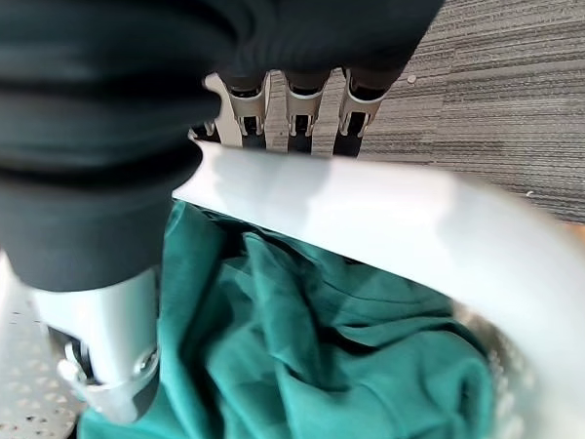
farther one between pixel [328, 227] and pixel [38, 393]	Pixel [38, 393].
pixel [328, 227] → pixel [236, 43] length	0.055m.
larger camera distance pixel [500, 198] or pixel [236, 43]	Pixel [500, 198].
pixel [373, 219] z-depth	0.087m.
